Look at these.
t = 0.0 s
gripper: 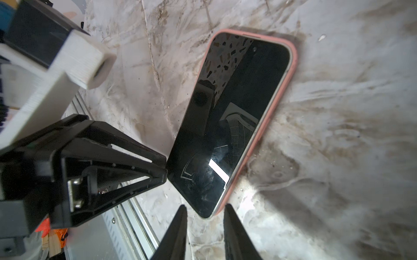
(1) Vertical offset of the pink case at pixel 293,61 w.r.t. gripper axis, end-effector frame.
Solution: up: 3.2 inches
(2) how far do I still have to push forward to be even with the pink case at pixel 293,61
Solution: 1.7 inches
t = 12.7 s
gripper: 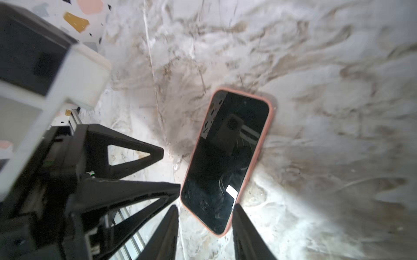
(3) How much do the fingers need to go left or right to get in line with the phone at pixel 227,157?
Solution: right: 1.0 inches
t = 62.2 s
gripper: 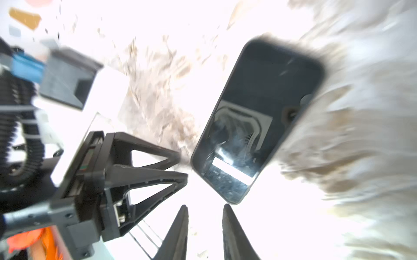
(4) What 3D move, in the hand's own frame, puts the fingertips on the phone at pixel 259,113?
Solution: right: 2.2 inches, up: 1.4 inches and forward: 2.9 inches
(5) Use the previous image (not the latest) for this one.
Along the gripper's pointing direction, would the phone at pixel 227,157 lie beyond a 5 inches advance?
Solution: no
